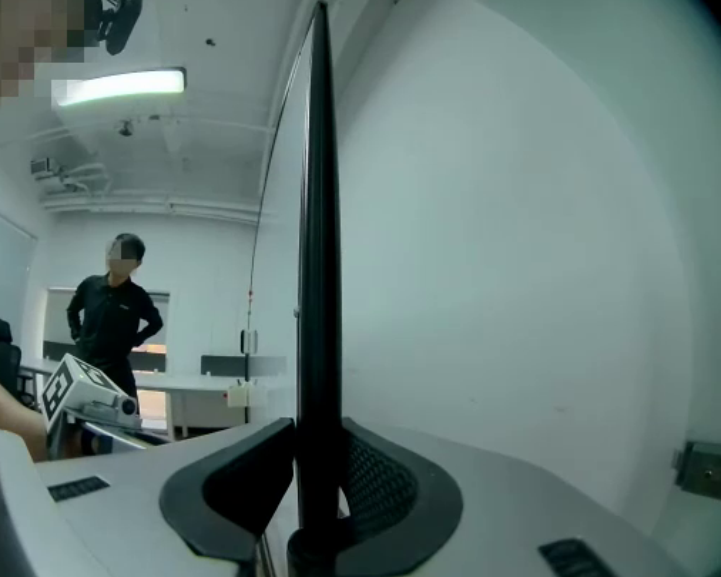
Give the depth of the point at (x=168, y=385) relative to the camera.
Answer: About 1.42 m
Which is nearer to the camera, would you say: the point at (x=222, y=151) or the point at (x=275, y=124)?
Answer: The point at (x=275, y=124)
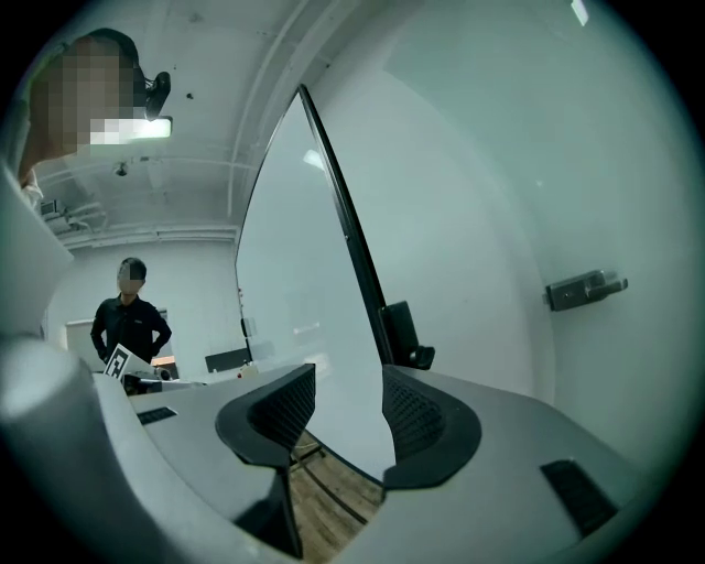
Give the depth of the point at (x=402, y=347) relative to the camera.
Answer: About 0.14 m
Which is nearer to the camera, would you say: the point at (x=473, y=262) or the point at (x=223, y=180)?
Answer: The point at (x=473, y=262)
